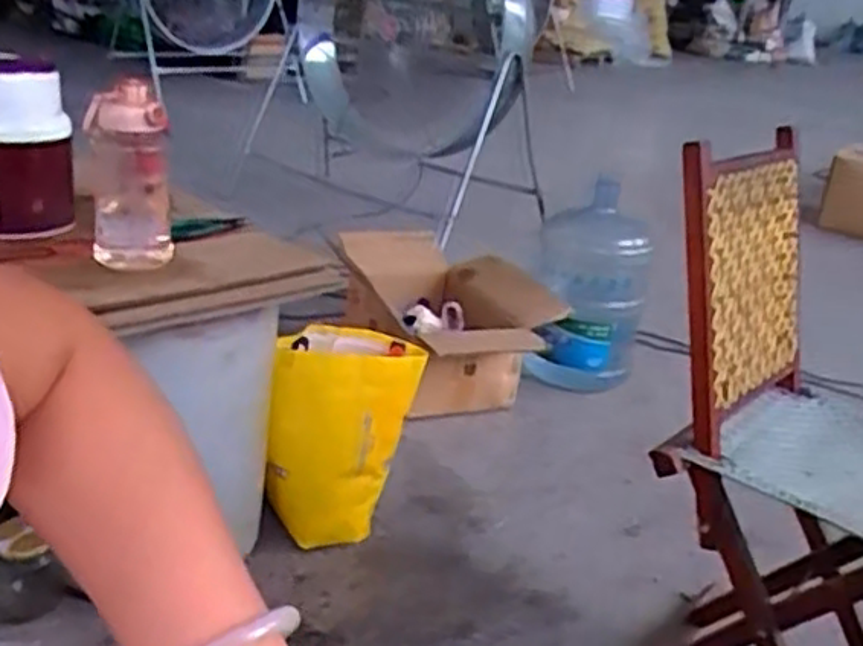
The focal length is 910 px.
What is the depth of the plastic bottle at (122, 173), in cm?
113.6
